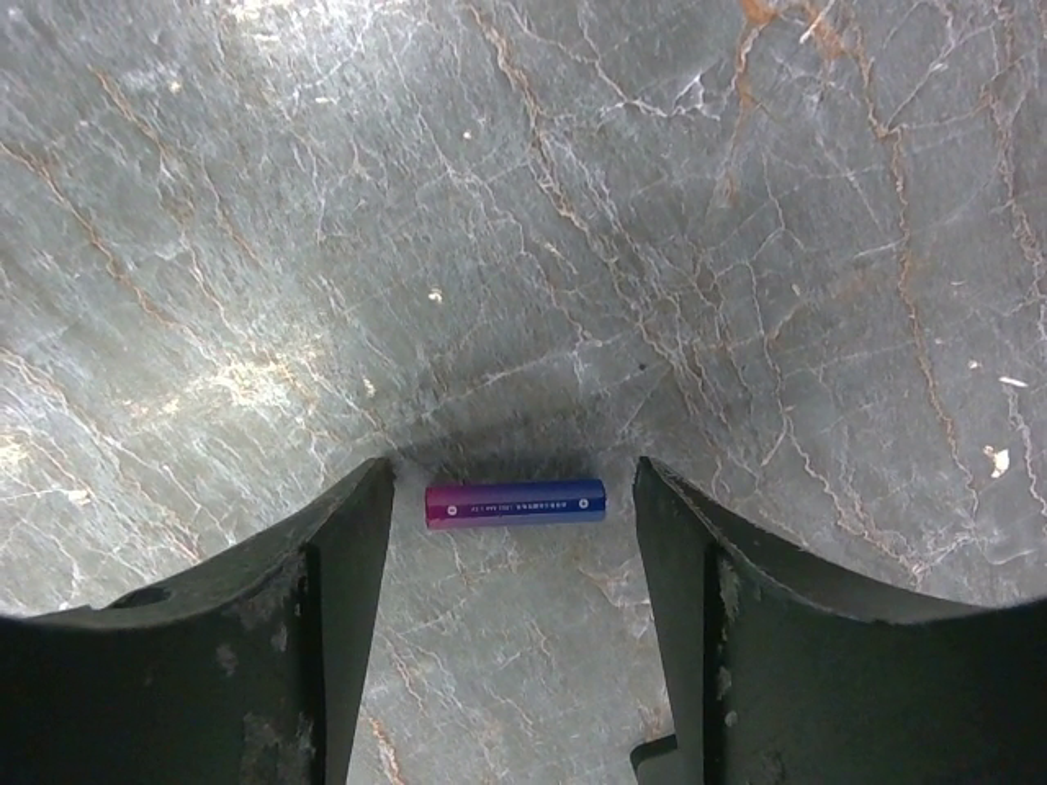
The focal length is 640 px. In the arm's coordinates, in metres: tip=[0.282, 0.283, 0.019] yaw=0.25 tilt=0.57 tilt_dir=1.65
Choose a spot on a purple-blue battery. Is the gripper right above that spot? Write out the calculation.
Purple-blue battery: at (565, 499)
Spot straight below the gripper: (508, 460)
Error right in the picture ≈ 0.013 m
Error up in the picture ≈ -0.007 m
Picture right, in the arm's axes = (cos(yaw), sin(yaw)) = (cos(0.25), sin(0.25)) = (0.969, 0.247)
Picture up, in the arm's axes = (-sin(yaw), cos(yaw)) = (-0.247, 0.969)
Move = error right × picture right + error up × picture up = 0.013 × (0.969, 0.247) + (-0.007) × (-0.247, 0.969) = (0.014, -0.004) m
Target = tip + move = (0.282, 0.283) + (0.014, -0.004) = (0.296, 0.279) m
Length of the move = √(0.014² + (-0.004)²) = 0.015 m
Lined up (within 0.02 m)? 0.015 < 0.02, so yes
